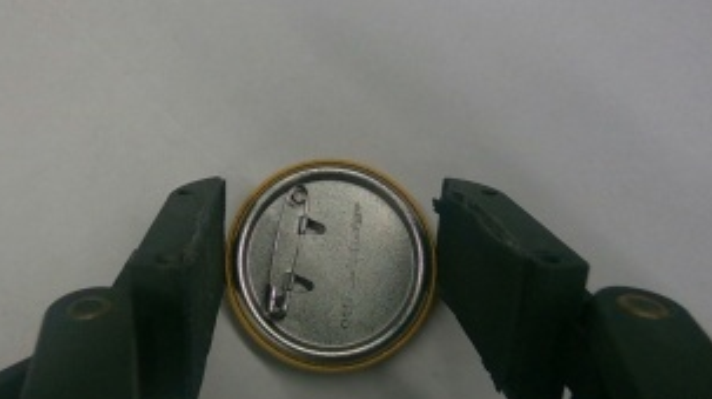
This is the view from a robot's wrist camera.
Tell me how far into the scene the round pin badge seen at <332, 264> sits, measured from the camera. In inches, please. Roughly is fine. Around 4 inches.
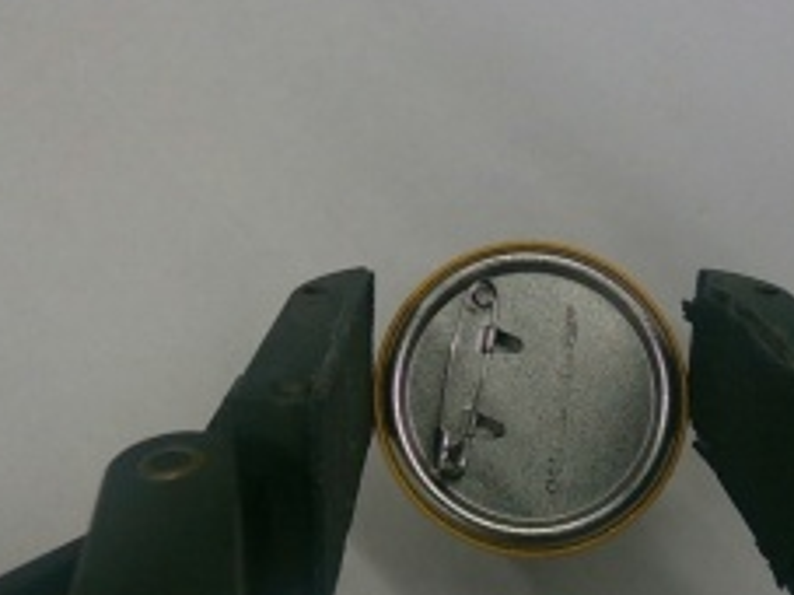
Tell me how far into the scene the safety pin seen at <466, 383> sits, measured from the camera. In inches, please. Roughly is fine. Around 4 inches.
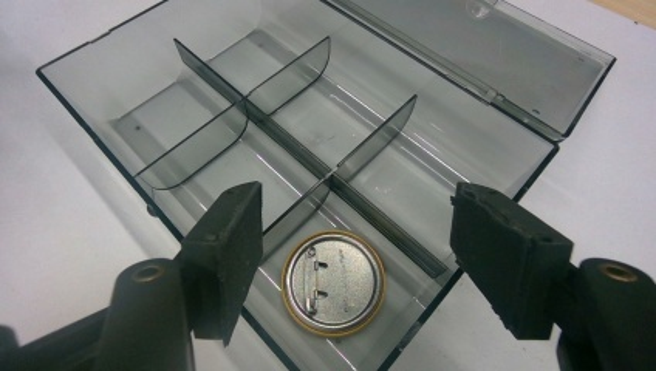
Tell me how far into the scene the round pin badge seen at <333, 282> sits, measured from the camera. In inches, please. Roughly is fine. Around 6 inches.
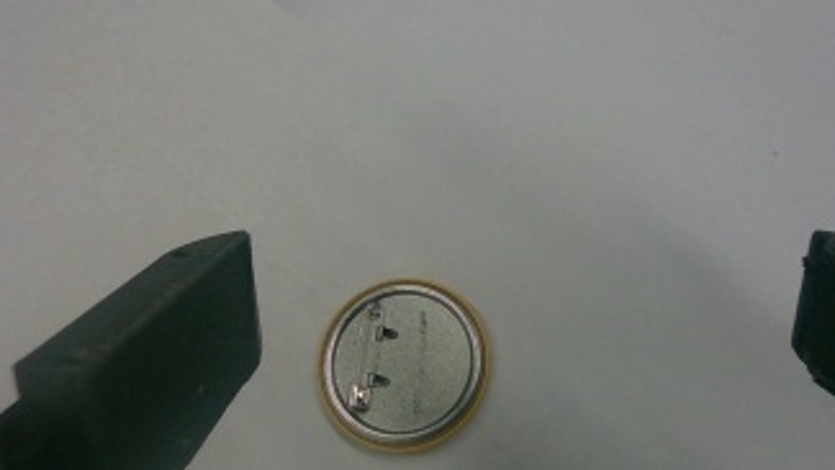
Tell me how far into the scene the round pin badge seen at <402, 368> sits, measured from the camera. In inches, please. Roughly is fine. Around 6 inches.
